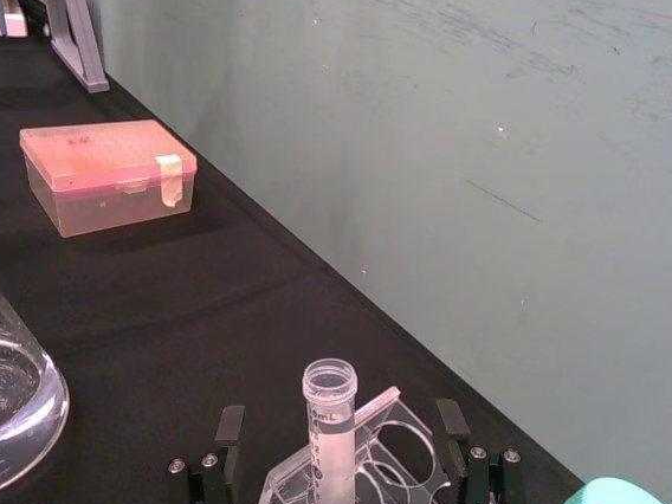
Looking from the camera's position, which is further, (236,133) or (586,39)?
(236,133)

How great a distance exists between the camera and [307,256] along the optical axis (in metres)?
0.415

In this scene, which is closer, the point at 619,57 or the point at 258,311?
the point at 258,311

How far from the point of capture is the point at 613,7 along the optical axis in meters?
0.508

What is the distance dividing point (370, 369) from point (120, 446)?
166 millimetres

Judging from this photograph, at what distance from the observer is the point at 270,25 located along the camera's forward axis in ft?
2.891

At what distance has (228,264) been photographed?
1.249ft

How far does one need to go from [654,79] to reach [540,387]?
0.435 metres

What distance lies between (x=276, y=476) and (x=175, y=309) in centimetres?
18.6

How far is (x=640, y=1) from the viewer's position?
19.31 inches

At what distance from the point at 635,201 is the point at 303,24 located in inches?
23.64

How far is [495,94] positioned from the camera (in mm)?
623

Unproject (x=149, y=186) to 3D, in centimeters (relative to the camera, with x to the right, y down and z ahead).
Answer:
(-15.3, -5.4, 37.7)

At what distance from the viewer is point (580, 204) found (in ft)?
1.925

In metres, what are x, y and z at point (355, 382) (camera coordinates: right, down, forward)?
(0.007, 0.045, 0.158)

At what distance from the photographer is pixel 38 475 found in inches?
8.65

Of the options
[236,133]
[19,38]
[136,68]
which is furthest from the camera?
[136,68]

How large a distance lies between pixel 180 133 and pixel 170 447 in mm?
1133

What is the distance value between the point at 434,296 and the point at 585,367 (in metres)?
0.244

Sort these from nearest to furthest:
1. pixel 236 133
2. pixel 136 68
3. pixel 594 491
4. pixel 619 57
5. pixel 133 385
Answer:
1. pixel 594 491
2. pixel 133 385
3. pixel 619 57
4. pixel 236 133
5. pixel 136 68

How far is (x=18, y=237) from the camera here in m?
0.344

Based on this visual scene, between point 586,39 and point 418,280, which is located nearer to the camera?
point 586,39

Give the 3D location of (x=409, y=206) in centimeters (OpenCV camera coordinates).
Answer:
(12.1, -7.5, 77.4)
